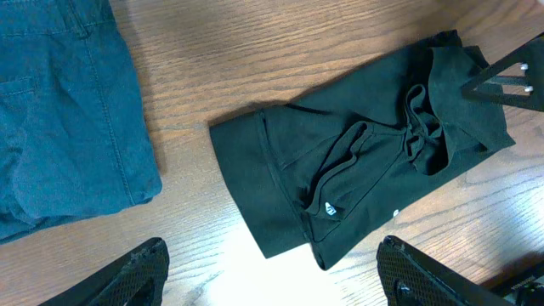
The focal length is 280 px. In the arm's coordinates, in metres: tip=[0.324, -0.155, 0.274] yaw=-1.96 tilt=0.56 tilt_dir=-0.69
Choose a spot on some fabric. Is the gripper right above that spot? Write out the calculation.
Fabric: at (331, 158)
Spot straight below the gripper: (234, 194)
Gap right in the image ≈ 0.128 m
Gap up in the image ≈ 0.049 m
Image right, in the arm's axes = (cos(yaw), sin(yaw)) = (cos(-1.96), sin(-1.96)) = (-0.379, -0.925)
Image up, in the arm's axes = (-sin(yaw), cos(yaw)) = (0.925, -0.379)
Move = gap right × image right + gap up × image up = 0.128 × (-0.379, -0.925) + 0.049 × (0.925, -0.379) = (-0.003, -0.137) m
Target = tip + move = (0.324, -0.155) + (-0.003, -0.137) = (0.321, -0.292) m
Length of the move = √((-0.003)² + (-0.137)²) = 0.137 m
Lined up (within 0.02 m)? 0.137 ≥ 0.02, so no
